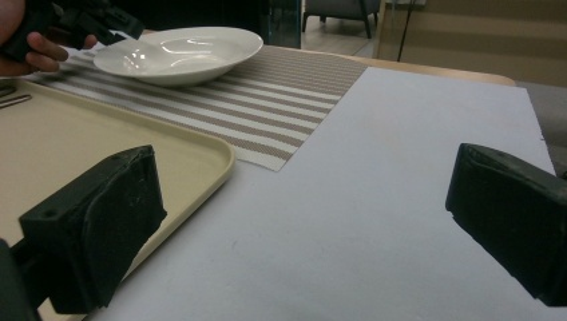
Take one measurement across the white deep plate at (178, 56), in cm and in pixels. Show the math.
Real size ≈ 19.0 cm
Edges: (95, 63), (257, 51)
Apparent size = √((257 − 95)² + (63 − 51)²) = 162 px
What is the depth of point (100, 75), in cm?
40.2
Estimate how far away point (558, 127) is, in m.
1.58
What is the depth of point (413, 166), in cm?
22.6
